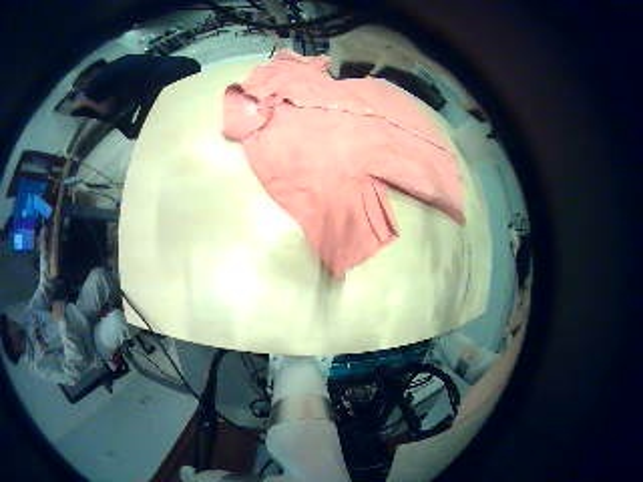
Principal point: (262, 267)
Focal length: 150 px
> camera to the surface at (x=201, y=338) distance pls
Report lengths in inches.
10.4 inches
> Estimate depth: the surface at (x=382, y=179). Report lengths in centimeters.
17.0 centimeters
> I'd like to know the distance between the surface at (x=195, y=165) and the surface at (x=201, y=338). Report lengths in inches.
13.0 inches
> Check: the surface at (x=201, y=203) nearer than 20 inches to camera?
yes
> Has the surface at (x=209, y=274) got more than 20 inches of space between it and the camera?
no
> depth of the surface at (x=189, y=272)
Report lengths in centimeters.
25.2 centimeters
